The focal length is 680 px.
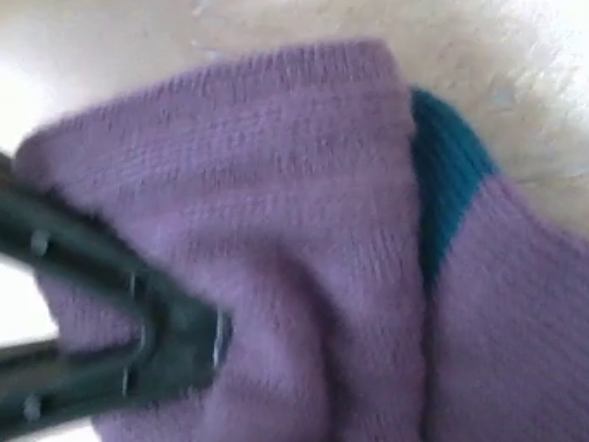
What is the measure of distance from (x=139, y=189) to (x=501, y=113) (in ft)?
0.183

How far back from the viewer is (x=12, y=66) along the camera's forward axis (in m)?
0.229

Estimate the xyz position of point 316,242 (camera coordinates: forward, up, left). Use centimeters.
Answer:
(8.9, -0.3, -0.3)

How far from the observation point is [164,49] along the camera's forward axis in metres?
0.168

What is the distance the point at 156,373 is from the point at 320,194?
1.53 inches

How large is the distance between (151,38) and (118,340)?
0.094 metres

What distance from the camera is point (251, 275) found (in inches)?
3.48

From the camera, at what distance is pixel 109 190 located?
3.80 inches

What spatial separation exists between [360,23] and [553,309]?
65 mm

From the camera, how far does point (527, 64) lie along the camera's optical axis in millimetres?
105

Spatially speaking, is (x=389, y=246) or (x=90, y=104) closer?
(x=389, y=246)

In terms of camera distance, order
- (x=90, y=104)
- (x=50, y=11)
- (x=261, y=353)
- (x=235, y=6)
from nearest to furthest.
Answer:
(x=261, y=353) → (x=235, y=6) → (x=90, y=104) → (x=50, y=11)

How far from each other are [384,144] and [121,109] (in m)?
0.036

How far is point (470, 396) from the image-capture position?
9.4 cm

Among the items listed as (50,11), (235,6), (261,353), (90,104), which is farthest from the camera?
(50,11)

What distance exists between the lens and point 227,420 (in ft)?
0.272

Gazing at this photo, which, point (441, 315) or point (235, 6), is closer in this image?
point (441, 315)

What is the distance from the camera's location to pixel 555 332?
0.288 feet

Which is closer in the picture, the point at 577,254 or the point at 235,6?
the point at 577,254

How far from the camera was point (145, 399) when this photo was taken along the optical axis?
10.2 cm

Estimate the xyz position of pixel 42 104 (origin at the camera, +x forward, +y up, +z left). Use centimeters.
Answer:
(21.2, 3.7, 7.9)

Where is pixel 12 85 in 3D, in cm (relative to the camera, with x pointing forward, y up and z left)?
(22.8, 4.6, 9.5)
